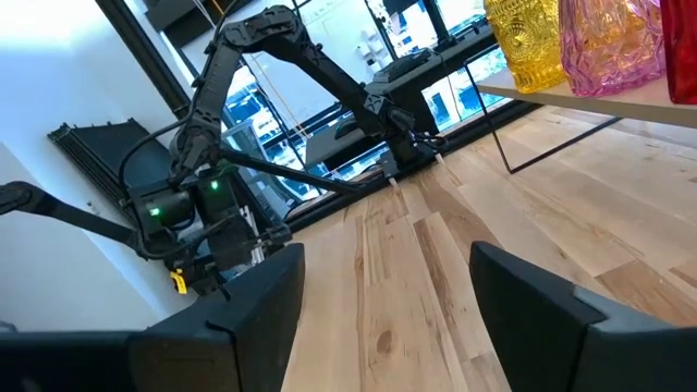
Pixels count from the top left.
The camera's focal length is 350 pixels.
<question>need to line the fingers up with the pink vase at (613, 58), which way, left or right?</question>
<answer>right</answer>
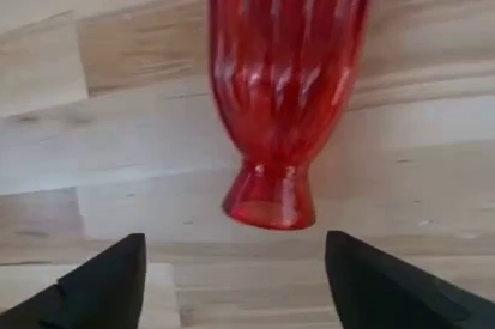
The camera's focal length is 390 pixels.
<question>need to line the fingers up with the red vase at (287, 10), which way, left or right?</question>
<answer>right</answer>
